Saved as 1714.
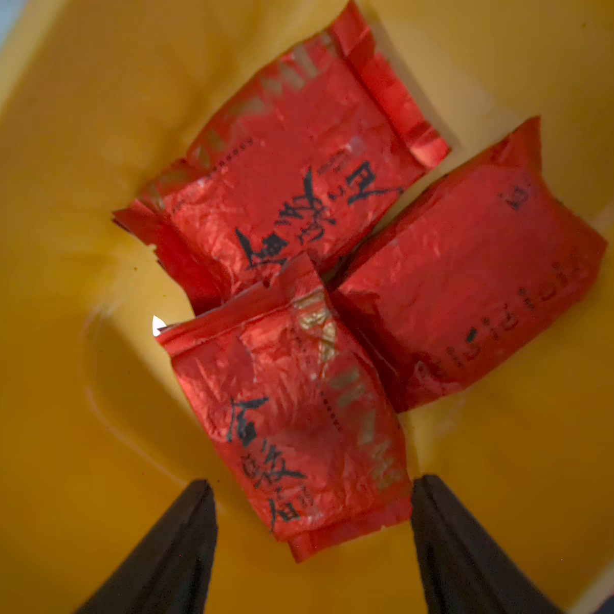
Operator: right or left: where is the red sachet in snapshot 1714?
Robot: right
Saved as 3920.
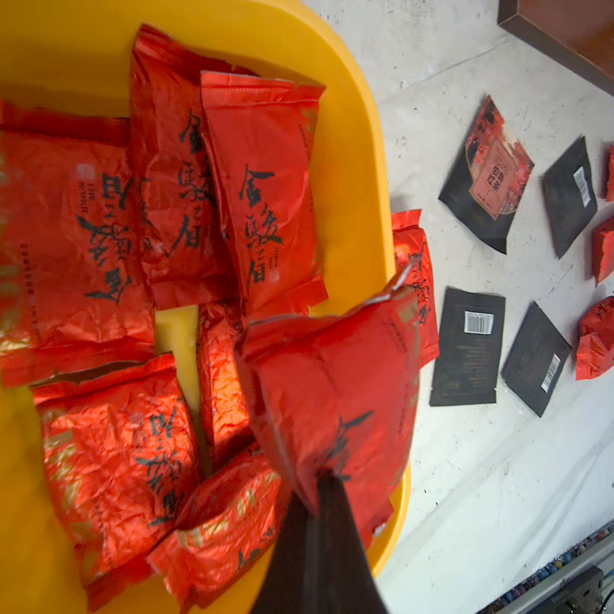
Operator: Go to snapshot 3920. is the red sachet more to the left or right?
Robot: left
